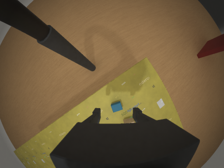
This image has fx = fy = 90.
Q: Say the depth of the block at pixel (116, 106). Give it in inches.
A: 9.5 in, roughly.
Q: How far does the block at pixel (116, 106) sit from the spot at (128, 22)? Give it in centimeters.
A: My estimate is 137.8 cm.
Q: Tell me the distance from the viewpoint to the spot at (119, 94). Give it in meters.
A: 0.263 m.
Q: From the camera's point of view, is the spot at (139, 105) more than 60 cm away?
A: no
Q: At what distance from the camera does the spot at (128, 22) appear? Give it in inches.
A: Estimated at 44.8 in.
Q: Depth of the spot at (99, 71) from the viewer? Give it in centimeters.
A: It's roughly 115.1 cm from the lens.
